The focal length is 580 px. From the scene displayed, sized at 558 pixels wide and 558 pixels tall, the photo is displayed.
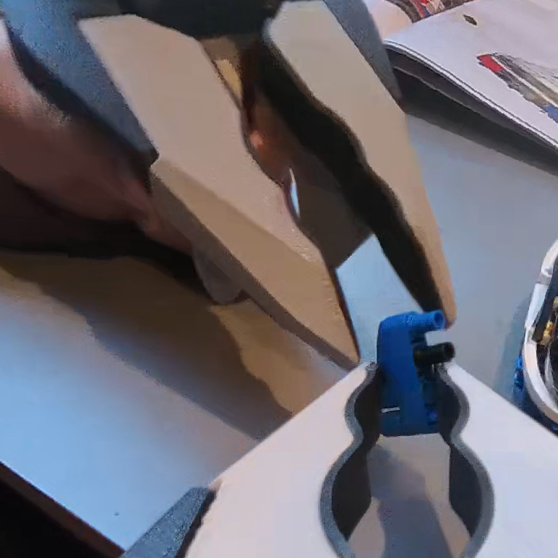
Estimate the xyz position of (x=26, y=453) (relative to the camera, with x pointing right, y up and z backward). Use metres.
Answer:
(-0.081, -0.060, -0.204)

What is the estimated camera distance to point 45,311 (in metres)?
0.261

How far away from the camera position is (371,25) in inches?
7.70

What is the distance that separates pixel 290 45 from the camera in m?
0.183

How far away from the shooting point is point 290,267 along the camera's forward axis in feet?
0.475

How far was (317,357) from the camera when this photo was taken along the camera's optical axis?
223mm

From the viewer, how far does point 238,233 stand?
148mm

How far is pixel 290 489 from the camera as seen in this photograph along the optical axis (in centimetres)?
9.1

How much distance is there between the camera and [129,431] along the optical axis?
206mm

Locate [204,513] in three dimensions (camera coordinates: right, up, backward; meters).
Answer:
(-0.012, -0.037, -0.088)

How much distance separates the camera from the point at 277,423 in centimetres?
20.0

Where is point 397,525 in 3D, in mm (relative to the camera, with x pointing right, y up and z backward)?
(34, -75, -162)
